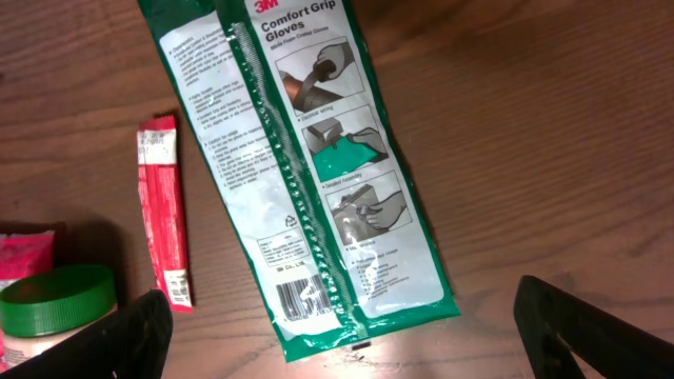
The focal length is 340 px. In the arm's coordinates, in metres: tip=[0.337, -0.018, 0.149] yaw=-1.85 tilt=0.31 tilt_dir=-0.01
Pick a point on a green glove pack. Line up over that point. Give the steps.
Green glove pack: at (265, 59)
Going straight down, the gripper lands at: (352, 212)
Error right in the picture: about -0.058 m
Error up in the picture: about 0.101 m
Picture right, in the arm's axes = (cos(yaw), sin(yaw)) = (cos(-1.85), sin(-1.85)) = (-0.276, -0.961)
Picture up, in the arm's axes = (-sin(yaw), cos(yaw)) = (0.961, -0.276)
Move = error right * picture right + error up * picture up = -0.058 * (-0.276, -0.961) + 0.101 * (0.961, -0.276) = (0.113, 0.028) m
New position = tip + move = (0.337, -0.018) + (0.113, 0.028) = (0.450, 0.010) m
Distance to move = sqrt(0.113^2 + 0.028^2) = 0.116 m
Already lined up (within 0.02 m)? 0.116 >= 0.02, so no
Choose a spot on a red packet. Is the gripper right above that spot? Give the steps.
Red packet: at (158, 133)
Going straight down, the gripper lands at: (352, 212)
Error right in the picture: about -0.141 m
Error up in the picture: about 0.052 m
Picture right, in the arm's axes = (cos(yaw), sin(yaw)) = (cos(-1.85), sin(-1.85)) = (-0.276, -0.961)
Picture up, in the arm's axes = (-sin(yaw), cos(yaw)) = (0.961, -0.276)
Move = error right * picture right + error up * picture up = -0.141 * (-0.276, -0.961) + 0.052 * (0.961, -0.276) = (0.089, 0.121) m
New position = tip + move = (0.337, -0.018) + (0.089, 0.121) = (0.426, 0.103) m
Distance to move = sqrt(0.089^2 + 0.121^2) = 0.150 m
Lined up (within 0.02 m)? 0.150 >= 0.02, so no
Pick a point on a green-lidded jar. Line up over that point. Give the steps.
Green-lidded jar: at (57, 300)
Going straight down, the gripper lands at: (352, 212)
Error right in the picture: about -0.192 m
Error up in the picture: about -0.058 m
Picture right, in the arm's axes = (cos(yaw), sin(yaw)) = (cos(-1.85), sin(-1.85)) = (-0.276, -0.961)
Picture up, in the arm's axes = (-sin(yaw), cos(yaw)) = (0.961, -0.276)
Move = error right * picture right + error up * picture up = -0.192 * (-0.276, -0.961) + (-0.058) * (0.961, -0.276) = (-0.003, 0.201) m
New position = tip + move = (0.337, -0.018) + (-0.003, 0.201) = (0.334, 0.183) m
Distance to move = sqrt((-0.003)^2 + 0.201^2) = 0.201 m
Already lined up (within 0.02 m)? 0.201 >= 0.02, so no
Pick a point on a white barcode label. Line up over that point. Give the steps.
White barcode label: at (305, 303)
Going straight down, the gripper lands at: (352, 212)
Error right in the picture: about -0.033 m
Error up in the picture: about -0.072 m
Picture right, in the arm's axes = (cos(yaw), sin(yaw)) = (cos(-1.85), sin(-1.85)) = (-0.276, -0.961)
Picture up, in the arm's axes = (-sin(yaw), cos(yaw)) = (0.961, -0.276)
Move = error right * picture right + error up * picture up = -0.033 * (-0.276, -0.961) + (-0.072) * (0.961, -0.276) = (-0.060, 0.052) m
New position = tip + move = (0.337, -0.018) + (-0.060, 0.052) = (0.277, 0.034) m
Distance to move = sqrt((-0.060)^2 + 0.052^2) = 0.079 m
Already lined up (within 0.02 m)? 0.079 >= 0.02, so no
